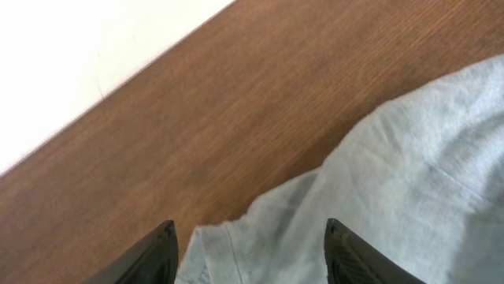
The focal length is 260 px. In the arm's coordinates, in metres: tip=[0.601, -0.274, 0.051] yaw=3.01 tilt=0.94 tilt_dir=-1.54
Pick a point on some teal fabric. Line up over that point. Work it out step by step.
Teal fabric: pixel (406, 182)
Where the gripper would land: (269, 244)
Offset right in the image ≈ 0.075 m
Offset up in the image ≈ 0.030 m
Image right, in the arm's axes = (cos(yaw), sin(yaw)) = (cos(3.01), sin(3.01)) = (-0.991, 0.131)
Image up, in the arm's axes = (-sin(yaw), cos(yaw)) = (-0.131, -0.991)
Move = offset right × image right + offset up × image up = 0.075 × (-0.991, 0.131) + 0.030 × (-0.131, -0.991) = (-0.078, -0.020) m
New position = tip + move = (0.601, -0.274) + (-0.078, -0.020) = (0.523, -0.294) m
Distance to move = √((-0.078)² + (-0.020)²) = 0.081 m
Lined up to begin with (within 0.02 m)? 0.081 ≥ 0.02, so no
